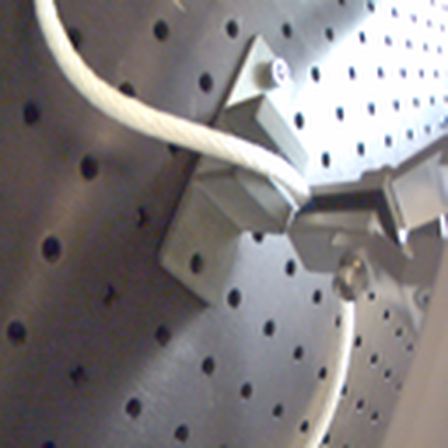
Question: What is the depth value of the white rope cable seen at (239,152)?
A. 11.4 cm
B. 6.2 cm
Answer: A.

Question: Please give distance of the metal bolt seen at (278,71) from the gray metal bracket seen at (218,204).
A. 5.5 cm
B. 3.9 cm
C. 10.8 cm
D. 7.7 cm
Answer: A.

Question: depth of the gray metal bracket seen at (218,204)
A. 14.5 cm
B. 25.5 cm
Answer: A.

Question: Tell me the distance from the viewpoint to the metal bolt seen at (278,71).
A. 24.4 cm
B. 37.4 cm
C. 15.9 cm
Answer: C.

